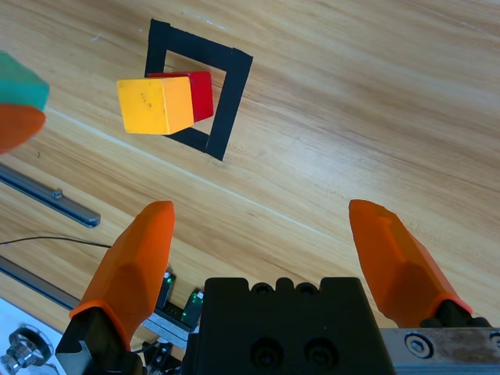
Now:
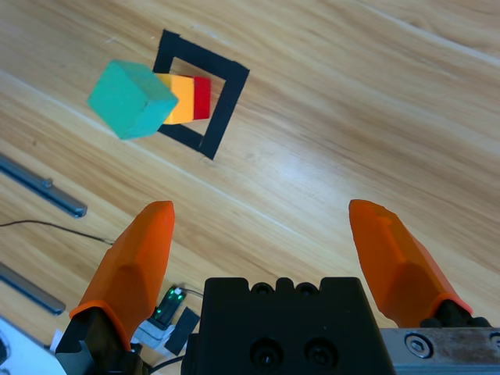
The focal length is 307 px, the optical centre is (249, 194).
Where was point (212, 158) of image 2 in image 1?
[221, 159]
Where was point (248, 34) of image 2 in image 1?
[247, 15]
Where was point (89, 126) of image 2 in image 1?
[89, 133]
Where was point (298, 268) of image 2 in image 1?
[323, 268]
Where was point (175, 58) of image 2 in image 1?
[168, 52]
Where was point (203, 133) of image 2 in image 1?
[208, 133]
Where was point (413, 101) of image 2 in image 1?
[451, 77]
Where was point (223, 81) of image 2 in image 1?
[224, 73]
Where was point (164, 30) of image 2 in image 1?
[152, 20]
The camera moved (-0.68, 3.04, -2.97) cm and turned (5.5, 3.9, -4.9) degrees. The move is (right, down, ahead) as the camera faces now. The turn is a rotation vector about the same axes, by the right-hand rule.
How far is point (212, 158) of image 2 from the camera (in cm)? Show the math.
Match in image 1: (221, 159)
Lens distortion: small
With the camera's turn undone = (221, 159) rotated by (-5.5, -3.9, 4.9) degrees = (202, 185)
Parallax in y = 185 - 158 = 27 px
Pixels from centre = 185 - 194 = -9 px
Depth = (focal length * move down - pixels from centre * move ahead) / parallax = (307 * 3.04 - (-9) * (-2.97)) / 27 = (933.28 - 26.73) / 27 = 906.55 / 27 = 33.6 cm
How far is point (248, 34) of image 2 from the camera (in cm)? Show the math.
Match in image 1: (247, 15)
Lens distortion: small
With the camera's turn undone = (247, 15) rotated by (-5.5, -3.9, 4.9) degrees = (240, 52)
Parallax in y = 52 - 34 = 18 px
Pixels from centre = 52 - 194 = -142 px
Depth = (focal length * move down - pixels from centre * move ahead) / parallax = (307 * 3.04 - (-142) * (-2.97)) / 18 = (933.28 - 421.74) / 18 = 511.54 / 18 = 28.4 cm
